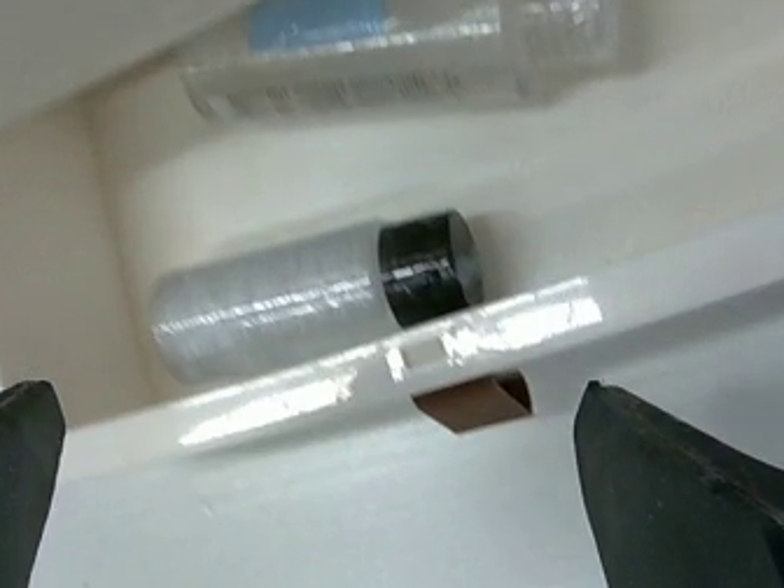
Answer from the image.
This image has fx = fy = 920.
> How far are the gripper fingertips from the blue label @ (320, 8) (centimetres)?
~13.5 centimetres
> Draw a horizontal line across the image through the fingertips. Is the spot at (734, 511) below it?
yes
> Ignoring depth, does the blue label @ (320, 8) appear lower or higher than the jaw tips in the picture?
higher
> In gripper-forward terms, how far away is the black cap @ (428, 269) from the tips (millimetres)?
~72 millimetres
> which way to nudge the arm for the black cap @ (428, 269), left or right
right
